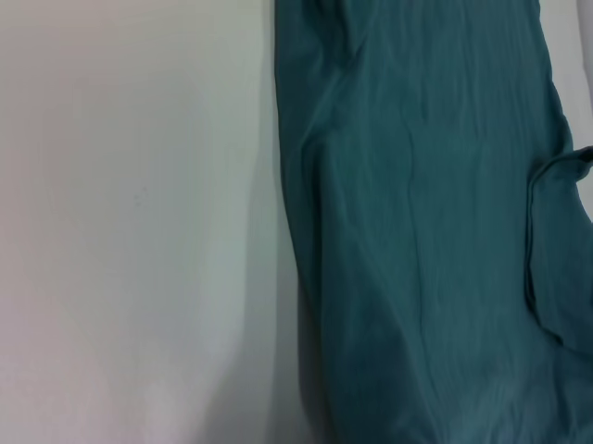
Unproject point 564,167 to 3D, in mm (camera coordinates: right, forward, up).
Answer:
(254, 528, 53)

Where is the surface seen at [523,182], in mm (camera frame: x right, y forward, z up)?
(192, 470, 35)

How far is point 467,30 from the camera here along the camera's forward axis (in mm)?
409

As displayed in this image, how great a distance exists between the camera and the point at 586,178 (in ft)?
2.379

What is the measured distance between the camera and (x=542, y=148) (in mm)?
536

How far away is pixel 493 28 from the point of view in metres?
0.464

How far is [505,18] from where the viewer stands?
1.634 ft

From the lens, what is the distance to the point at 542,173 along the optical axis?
0.513 metres

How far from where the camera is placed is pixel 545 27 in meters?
0.646

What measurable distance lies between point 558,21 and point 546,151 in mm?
277

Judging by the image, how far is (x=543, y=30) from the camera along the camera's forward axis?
62.7 cm

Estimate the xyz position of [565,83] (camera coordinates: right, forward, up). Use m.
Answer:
(0.337, 0.699, 0.174)

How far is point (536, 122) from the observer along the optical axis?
53.0 centimetres
